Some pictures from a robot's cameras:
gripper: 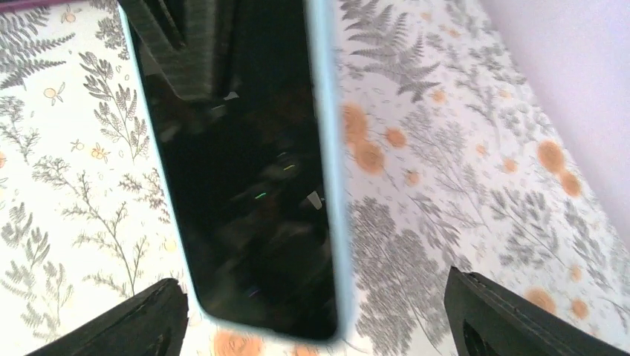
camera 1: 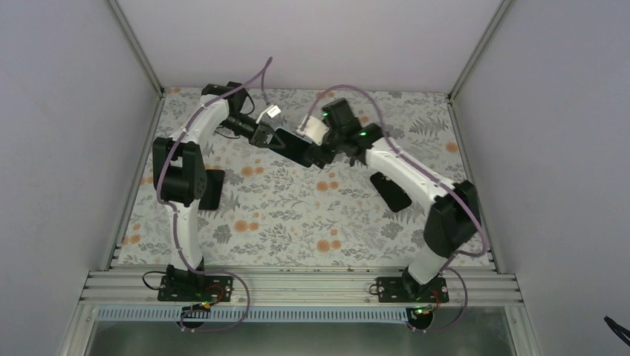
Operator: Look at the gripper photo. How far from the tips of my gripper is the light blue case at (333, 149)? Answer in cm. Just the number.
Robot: 4
